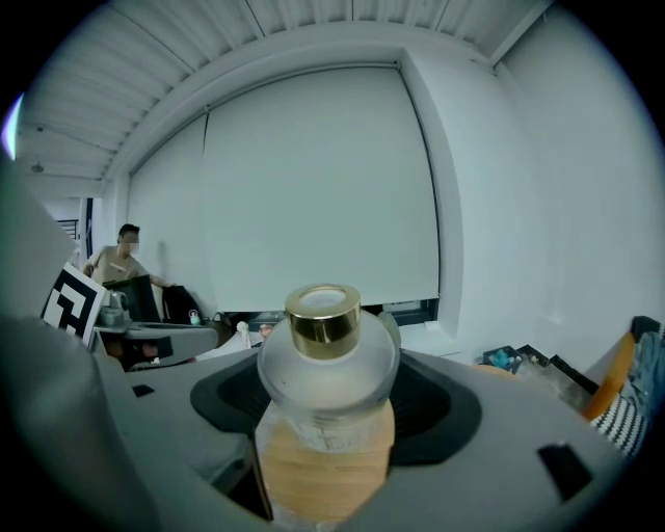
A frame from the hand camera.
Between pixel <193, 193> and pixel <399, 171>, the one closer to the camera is pixel <399, 171>.
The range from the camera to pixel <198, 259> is 43.5 inches.
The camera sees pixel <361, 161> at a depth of 35.6 inches.
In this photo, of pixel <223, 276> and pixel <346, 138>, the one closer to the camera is pixel <346, 138>.
